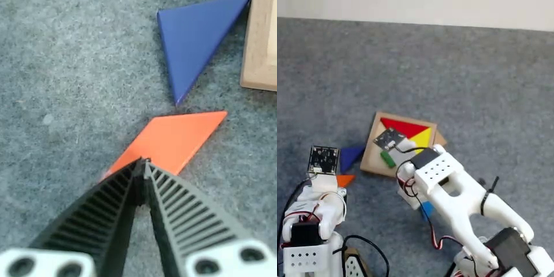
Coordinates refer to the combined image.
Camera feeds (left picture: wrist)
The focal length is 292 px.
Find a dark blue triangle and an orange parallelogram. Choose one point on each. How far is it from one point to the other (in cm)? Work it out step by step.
Dark blue triangle: at (196, 34), depth ≈ 13.9 cm
Orange parallelogram: at (176, 141), depth ≈ 13.1 cm
Offset across the image ≈ 5.2 cm
Depth offset = 13.9 - 13.1 = 0.8 cm
Total distance = √(offset across the image² + depth offset²) = √(5.2² + 0.8²) = 5.3 cm
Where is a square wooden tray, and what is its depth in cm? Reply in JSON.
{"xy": [258, 46], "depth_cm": 13.5}
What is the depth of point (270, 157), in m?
0.135
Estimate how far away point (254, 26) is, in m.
0.137
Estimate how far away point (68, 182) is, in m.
0.142
